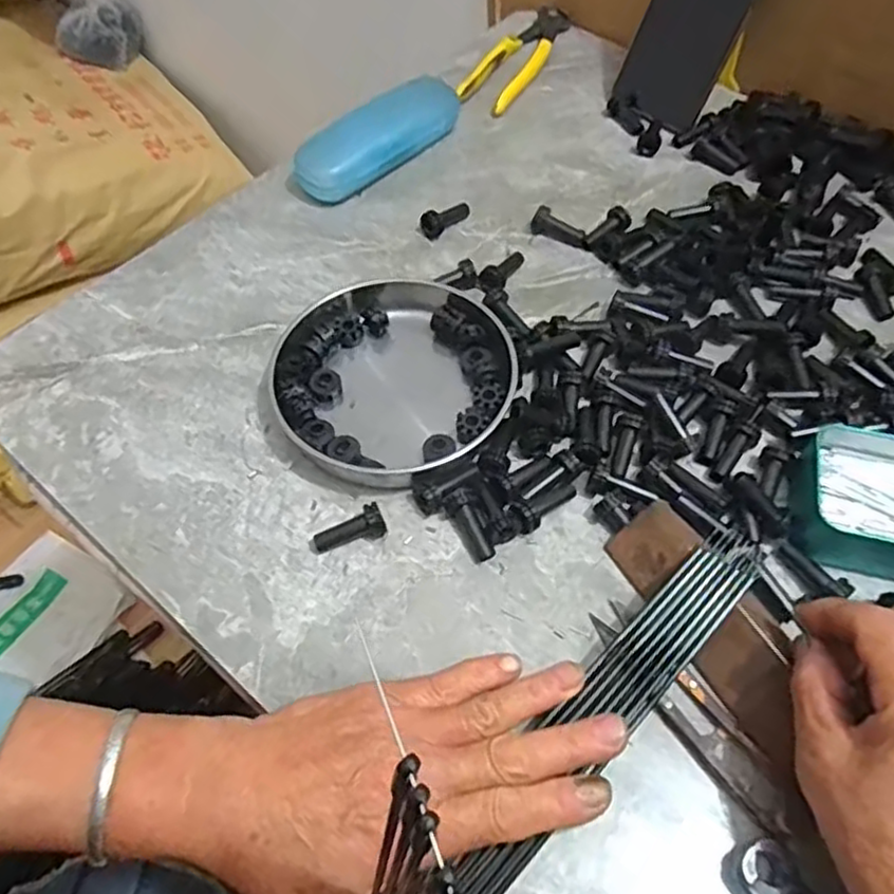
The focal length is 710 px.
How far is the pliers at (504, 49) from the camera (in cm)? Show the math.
Opposite edges: (547, 8), (462, 102)
True size across the view ≈ 11.1 cm
Size in pixels = sqrt((547 - 462)^2 + (102 - 8)^2) = 127 px
Depth = focal length * true size / size in pixels = 710 * 11.1 / 127 = 62.1 cm
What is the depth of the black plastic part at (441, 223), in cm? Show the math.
Opposite edges: (422, 235), (466, 203)
True size across the view ≈ 3.9 cm
Size in pixels = sqrt((466 - 422)^2 + (235 - 203)^2) = 54 px
Depth = focal length * true size / size in pixels = 710 * 3.9 / 54 = 51.3 cm
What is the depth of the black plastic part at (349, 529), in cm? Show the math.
Opposite edges: (310, 545), (382, 516)
True size across the view ≈ 4.1 cm
Size in pixels = sqrt((382 - 310)^2 + (545 - 516)^2) = 78 px
Depth = focal length * true size / size in pixels = 710 * 4.1 / 78 = 37.3 cm
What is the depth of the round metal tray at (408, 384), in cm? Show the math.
Opposite edges: (266, 381), (519, 381)
True size across the view ≈ 15.0 cm
Size in pixels = 519 - 266 = 253 px
Depth = focal length * true size / size in pixels = 710 * 15.0 / 253 = 42.1 cm
